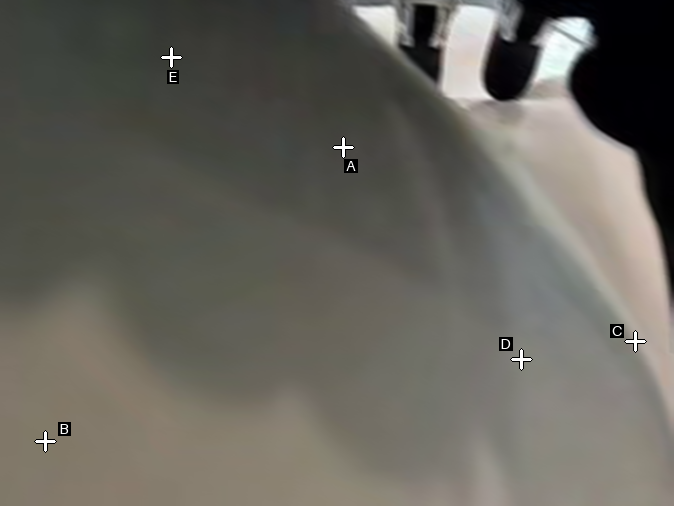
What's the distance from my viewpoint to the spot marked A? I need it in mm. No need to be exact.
Roughly 66 mm
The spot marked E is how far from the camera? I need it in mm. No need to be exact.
Roughly 62 mm
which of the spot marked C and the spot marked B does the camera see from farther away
The spot marked C
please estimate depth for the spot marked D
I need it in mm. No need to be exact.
Roughly 68 mm
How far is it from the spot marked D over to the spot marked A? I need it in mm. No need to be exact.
Roughly 31 mm
